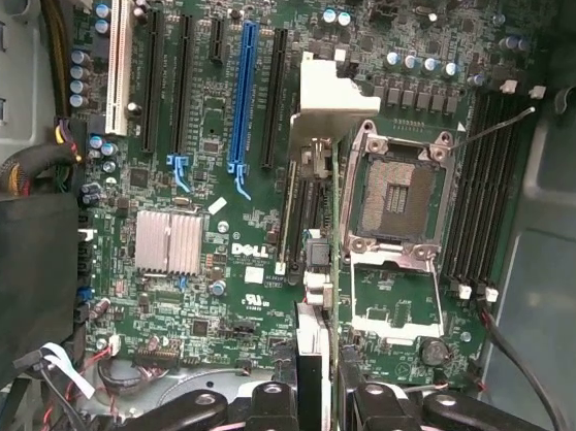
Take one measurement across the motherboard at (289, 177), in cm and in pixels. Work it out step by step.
True size ≈ 30.8 cm
Opposite edges: (85, 168), (517, 189)
Size in the image = √((517 − 85)² + (189 − 168)²) = 433 px
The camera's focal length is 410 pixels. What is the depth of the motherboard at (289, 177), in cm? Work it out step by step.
Distance from the camera = focal length × true size / size in the image = 410 × 30.8 / 433 = 29.2 cm
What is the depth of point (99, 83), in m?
0.268
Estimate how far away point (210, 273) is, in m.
0.297
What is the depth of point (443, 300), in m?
0.311
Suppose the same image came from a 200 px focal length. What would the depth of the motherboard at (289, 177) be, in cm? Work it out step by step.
Distance from the camera = focal length × true size / size in the image = 200 × 30.8 / 433 = 14.2 cm
